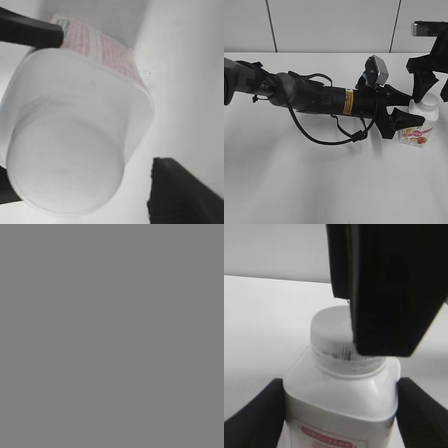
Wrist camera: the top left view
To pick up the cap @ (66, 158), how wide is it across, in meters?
About 0.038 m across.

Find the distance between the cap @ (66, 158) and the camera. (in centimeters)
11.6 cm from the camera.

